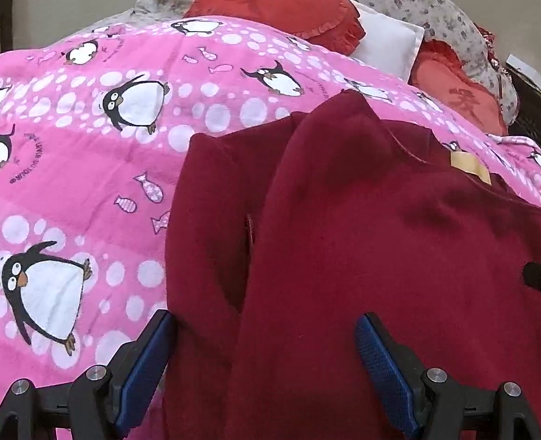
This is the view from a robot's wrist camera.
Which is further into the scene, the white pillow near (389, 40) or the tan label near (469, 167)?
white pillow
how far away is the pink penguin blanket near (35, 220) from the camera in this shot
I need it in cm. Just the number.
11.8
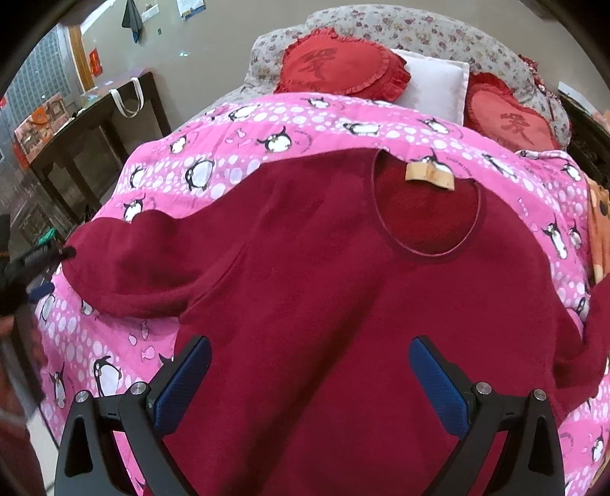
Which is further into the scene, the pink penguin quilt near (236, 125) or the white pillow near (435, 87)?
white pillow
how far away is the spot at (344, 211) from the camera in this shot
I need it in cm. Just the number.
19.9
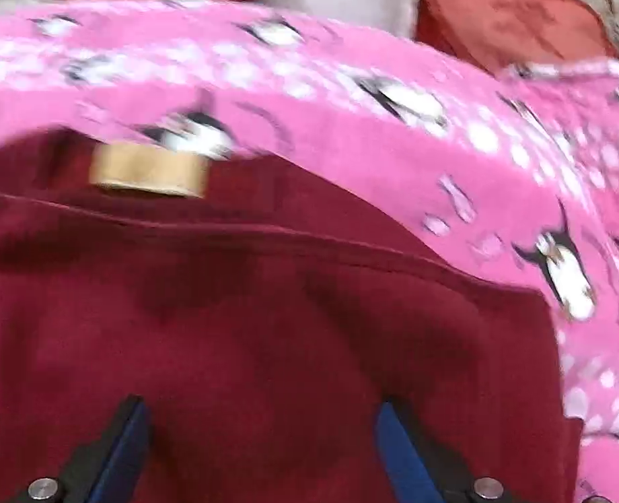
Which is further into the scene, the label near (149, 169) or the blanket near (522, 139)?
blanket
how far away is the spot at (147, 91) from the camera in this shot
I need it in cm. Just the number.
19.8
